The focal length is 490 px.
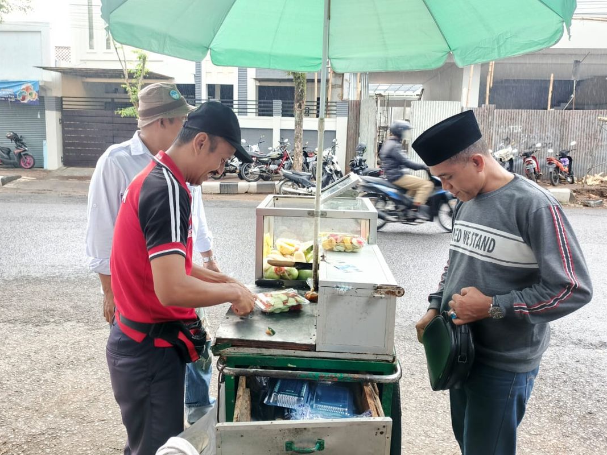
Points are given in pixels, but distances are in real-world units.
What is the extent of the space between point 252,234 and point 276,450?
5991 millimetres

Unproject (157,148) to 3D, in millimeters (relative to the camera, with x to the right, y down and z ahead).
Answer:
(-784, -424, 2645)

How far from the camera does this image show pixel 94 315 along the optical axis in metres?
4.51

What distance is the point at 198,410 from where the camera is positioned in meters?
2.87

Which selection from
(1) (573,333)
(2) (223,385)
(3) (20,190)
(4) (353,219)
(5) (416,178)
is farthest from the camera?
(3) (20,190)

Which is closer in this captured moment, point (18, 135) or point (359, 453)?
point (359, 453)

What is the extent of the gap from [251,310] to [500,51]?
5.28ft

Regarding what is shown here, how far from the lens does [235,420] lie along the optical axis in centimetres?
191

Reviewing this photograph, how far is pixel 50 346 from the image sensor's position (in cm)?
389

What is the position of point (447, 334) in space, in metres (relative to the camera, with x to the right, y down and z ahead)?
(0.56, 0.42, 1.92)

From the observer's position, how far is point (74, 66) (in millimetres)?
17252

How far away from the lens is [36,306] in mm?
4680

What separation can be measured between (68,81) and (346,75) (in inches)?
397

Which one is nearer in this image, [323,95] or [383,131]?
[323,95]

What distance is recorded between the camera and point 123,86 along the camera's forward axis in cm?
1564

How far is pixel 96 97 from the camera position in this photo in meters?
17.6

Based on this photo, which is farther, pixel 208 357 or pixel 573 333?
pixel 573 333

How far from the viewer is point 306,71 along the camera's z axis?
3.11 meters

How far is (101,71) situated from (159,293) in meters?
17.6

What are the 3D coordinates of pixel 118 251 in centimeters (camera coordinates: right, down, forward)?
(-71, 9, 189)

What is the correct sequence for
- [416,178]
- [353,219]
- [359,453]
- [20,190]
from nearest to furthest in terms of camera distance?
[359,453]
[353,219]
[416,178]
[20,190]

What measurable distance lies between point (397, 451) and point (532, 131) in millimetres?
13813

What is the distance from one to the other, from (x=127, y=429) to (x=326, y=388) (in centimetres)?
86
